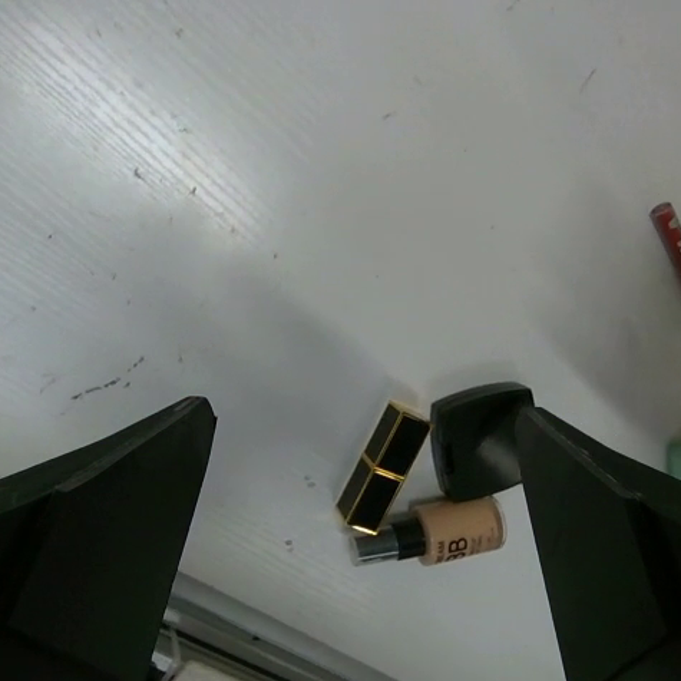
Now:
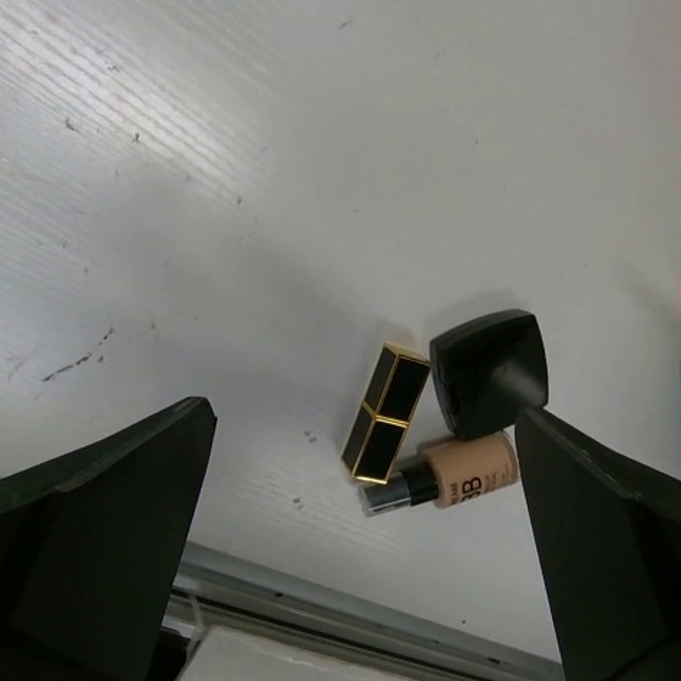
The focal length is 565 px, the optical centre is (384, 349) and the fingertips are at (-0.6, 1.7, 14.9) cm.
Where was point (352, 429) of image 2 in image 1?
[349, 478]
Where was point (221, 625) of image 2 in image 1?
[198, 662]
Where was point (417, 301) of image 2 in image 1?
[423, 366]
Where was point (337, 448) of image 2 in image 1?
[333, 495]
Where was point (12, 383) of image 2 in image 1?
[42, 398]
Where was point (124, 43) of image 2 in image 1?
[196, 111]
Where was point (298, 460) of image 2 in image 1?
[295, 503]
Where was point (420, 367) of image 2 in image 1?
[421, 426]
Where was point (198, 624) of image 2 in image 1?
[175, 658]
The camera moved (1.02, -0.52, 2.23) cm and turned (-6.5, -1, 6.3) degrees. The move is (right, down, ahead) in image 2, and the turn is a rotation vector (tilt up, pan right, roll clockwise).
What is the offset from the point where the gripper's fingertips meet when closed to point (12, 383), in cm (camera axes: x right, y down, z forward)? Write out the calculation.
In image 1: (42, 398)
Lens distortion: small
Corrected for the turn = (42, 398) rotated by (6.5, 1, -6.3) degrees = (61, 370)
Shift in x = 61 - 12 = 49 px
Pixels from centre = 61 - 384 = -323 px
Depth = (focal length · move right - pixels from centre · move ahead) / shift = (565 · 1.02 - (-323) · 2.23) / 49 = (576.3 - (-720.29)) / 49 = 1296.59 / 49 = 26.5 cm
Right of the camera ≈ -17.7 cm
Down from the camera ≈ 1.6 cm
Offset = (right, down, depth) - fingertips = (-17.7, 1.6, 26.5) - (-0.6, 1.7, 14.9) = (-17.1, -0.1, 11.6) cm
Between the fingers? no
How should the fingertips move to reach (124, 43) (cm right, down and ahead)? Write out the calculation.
In image 1: (196, 111)
Lens distortion: small
Corrected for the turn = (196, 111) rotated by (6.5, 1, -6.3) degrees = (167, 57)
Shift in x = 167 - 124 = 43 px
Pixels from centre = 167 - 384 = -217 px
Depth = (focal length · move right - pixels from centre · move ahead) / shift = (565 · 1.02 - (-217) · 2.23) / 43 = (576.3 - (-483.91)) / 43 = 1060.21 / 43 = 24.7 cm
Right of the camera ≈ -11.5 cm
Down from the camera ≈ -13.5 cm
Offset = (right, down, depth) - fingertips = (-11.5, -13.5, 24.7) - (-0.6, 1.7, 14.9) = (-10.9, -15.2, 9.8) cm
Between the fingers? no
